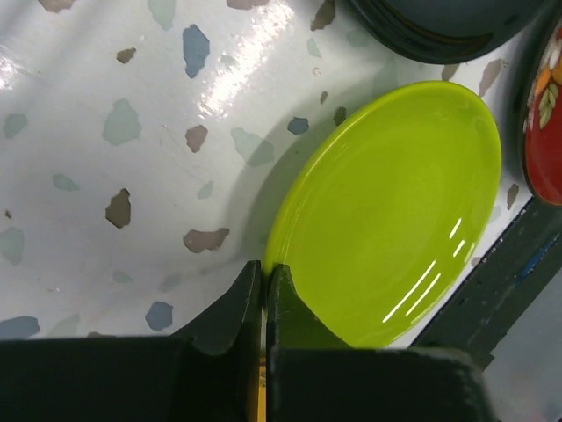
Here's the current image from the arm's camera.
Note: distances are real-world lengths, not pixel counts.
Report the point-to-point distance between pixel column 39, row 36 and pixel column 29, row 245. Roughly is fine. Use a full sentence.
The distance separating pixel column 39, row 36 and pixel column 29, row 245 is roughly 7 centimeters.
Which is the closer of the two, pixel column 479, row 118 or pixel column 246, row 296? Use a full sentence.
For pixel column 479, row 118 versus pixel column 246, row 296, closer to the camera is pixel column 246, row 296.
Pixel column 29, row 245 — depth? Roughly is fine. Use a full sentence.
Measured from the camera, pixel column 29, row 245 is 12 centimeters away.
depth from camera for pixel column 39, row 36
Roughly is fine. Use a full sentence.
Pixel column 39, row 36 lies at roughly 10 centimeters from the camera.
Tell me if pixel column 460, row 182 is beyond 10 centimeters from the camera. True or false?
true
